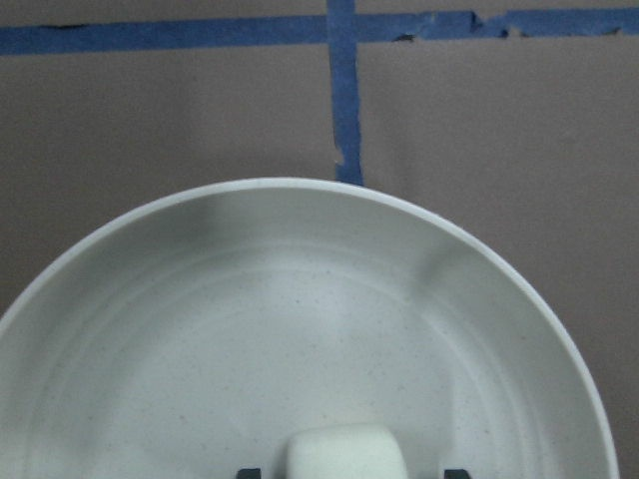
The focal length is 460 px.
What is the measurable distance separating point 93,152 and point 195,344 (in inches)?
3.23

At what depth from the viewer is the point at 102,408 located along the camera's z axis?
172 mm

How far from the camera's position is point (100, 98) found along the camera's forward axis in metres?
0.175

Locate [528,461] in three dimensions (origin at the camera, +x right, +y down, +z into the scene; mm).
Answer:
(76, 80, 169)

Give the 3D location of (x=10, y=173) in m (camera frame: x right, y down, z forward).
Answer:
(-0.116, -0.026, 0.173)

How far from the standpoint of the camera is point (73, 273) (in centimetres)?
14.9

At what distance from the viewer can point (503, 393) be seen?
17.1cm

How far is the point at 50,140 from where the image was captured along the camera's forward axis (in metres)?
0.173

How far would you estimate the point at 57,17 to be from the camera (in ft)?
0.567

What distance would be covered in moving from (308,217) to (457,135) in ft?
0.226

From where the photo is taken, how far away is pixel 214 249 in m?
0.167

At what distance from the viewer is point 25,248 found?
0.175 m

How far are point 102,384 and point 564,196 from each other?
190mm

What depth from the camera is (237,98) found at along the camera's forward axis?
0.177 metres

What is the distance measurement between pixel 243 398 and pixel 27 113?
134mm

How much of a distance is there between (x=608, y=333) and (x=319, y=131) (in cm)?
13.9

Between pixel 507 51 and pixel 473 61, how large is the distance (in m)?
0.014

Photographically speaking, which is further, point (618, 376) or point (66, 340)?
point (618, 376)

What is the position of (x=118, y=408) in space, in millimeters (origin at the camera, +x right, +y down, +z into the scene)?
(-75, 62, 174)
